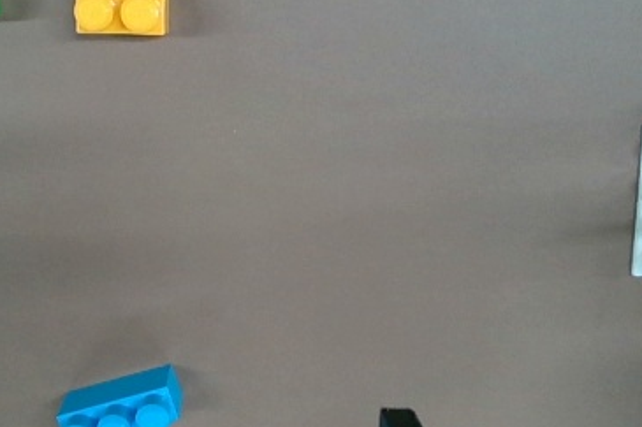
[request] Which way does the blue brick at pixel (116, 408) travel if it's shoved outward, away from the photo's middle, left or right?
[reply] Left.
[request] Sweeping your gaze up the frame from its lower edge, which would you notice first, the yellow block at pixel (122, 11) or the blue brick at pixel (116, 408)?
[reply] The blue brick.
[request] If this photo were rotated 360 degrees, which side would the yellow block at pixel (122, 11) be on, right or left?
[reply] Left.
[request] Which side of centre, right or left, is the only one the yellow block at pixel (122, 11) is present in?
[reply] Left.
